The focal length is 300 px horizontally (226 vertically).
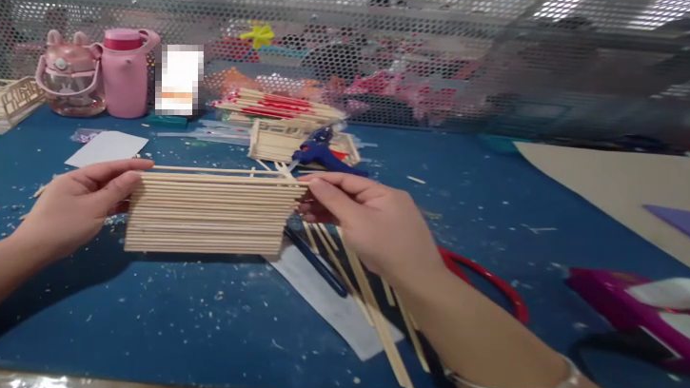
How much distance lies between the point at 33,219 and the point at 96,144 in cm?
28.8

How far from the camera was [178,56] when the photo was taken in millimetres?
467

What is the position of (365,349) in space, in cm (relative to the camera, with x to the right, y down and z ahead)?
(0.8, 15.9, 30.4)

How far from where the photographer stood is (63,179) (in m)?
0.171

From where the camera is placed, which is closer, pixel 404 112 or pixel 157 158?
pixel 157 158

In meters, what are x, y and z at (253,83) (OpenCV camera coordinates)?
(-0.179, -0.342, 0.687)

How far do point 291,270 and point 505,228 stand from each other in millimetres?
316

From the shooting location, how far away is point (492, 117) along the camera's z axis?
2.824 feet

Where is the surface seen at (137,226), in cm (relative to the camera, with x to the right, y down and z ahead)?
(-16.7, 4.6, 23.5)

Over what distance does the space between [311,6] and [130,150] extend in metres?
0.437

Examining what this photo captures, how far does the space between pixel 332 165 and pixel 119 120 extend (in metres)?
0.393

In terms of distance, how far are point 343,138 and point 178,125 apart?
28.8 cm

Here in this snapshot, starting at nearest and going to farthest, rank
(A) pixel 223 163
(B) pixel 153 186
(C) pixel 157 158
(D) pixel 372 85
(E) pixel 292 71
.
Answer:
(B) pixel 153 186
(C) pixel 157 158
(A) pixel 223 163
(E) pixel 292 71
(D) pixel 372 85

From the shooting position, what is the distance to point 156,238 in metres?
0.249

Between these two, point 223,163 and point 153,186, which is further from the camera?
point 223,163

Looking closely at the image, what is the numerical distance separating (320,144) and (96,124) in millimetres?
394

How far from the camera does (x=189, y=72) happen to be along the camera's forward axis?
47.8 centimetres

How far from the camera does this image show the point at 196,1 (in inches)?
15.98

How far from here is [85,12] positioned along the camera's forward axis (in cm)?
33.5

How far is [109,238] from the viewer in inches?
10.25

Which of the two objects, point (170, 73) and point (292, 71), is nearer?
point (170, 73)

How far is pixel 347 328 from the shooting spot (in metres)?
0.311

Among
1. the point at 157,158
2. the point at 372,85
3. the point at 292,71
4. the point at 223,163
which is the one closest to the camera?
the point at 157,158
